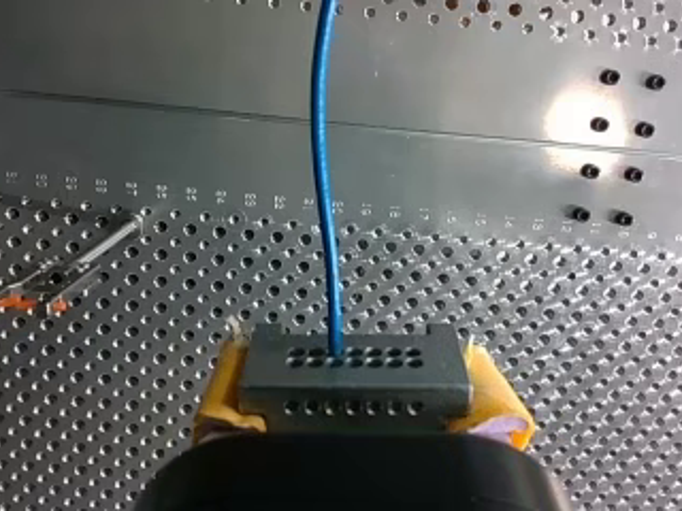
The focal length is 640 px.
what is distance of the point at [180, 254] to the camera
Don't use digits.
Forty-five centimetres

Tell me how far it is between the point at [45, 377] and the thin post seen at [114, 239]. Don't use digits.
Fifteen centimetres

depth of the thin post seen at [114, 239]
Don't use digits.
Forty centimetres

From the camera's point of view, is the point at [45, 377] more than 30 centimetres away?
Yep

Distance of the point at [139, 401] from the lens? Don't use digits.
Forty-eight centimetres

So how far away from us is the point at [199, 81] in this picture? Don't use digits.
Forty-two centimetres

